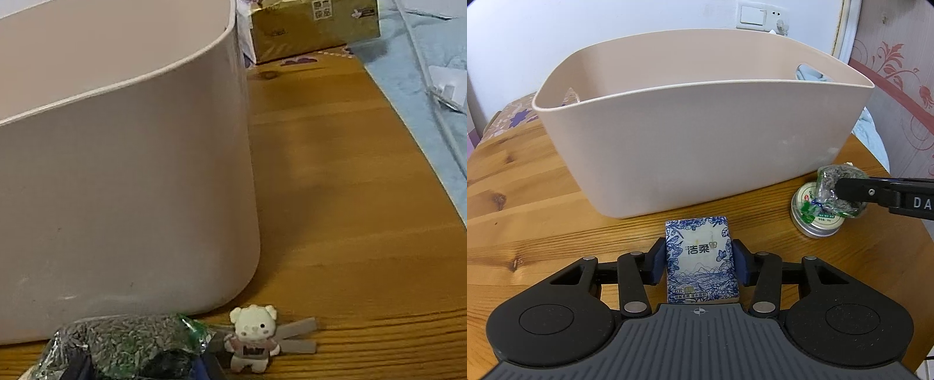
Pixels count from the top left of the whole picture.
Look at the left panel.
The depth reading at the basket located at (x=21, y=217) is 15cm.
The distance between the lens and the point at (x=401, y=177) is 27cm.
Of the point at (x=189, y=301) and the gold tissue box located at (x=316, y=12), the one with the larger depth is the gold tissue box located at (x=316, y=12).
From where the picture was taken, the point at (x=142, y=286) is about 18cm away.
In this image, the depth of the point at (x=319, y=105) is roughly 35cm.
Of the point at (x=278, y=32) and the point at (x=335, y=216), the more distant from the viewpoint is the point at (x=278, y=32).
